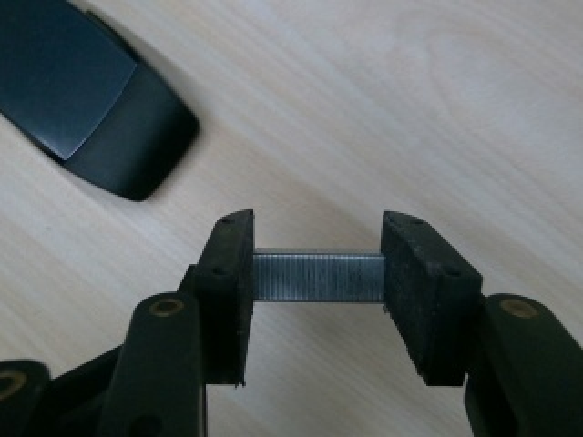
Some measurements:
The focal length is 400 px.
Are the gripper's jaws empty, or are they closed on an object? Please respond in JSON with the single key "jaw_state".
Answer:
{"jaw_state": "closed on an object"}
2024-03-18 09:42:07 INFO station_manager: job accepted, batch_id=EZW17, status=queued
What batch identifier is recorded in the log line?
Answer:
EZW17
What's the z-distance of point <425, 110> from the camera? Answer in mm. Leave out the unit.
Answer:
141
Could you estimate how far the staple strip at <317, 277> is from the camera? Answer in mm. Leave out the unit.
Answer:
95
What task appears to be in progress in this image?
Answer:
Gripping or handling a small item
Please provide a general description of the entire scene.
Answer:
A black two-jawed gripper holds a ridged, silvery metal strip above a pale surface with a wood-grain pattern. A dark object with a rounded end is partly visible in the upper left corner. The rest of the surface in view is clear.
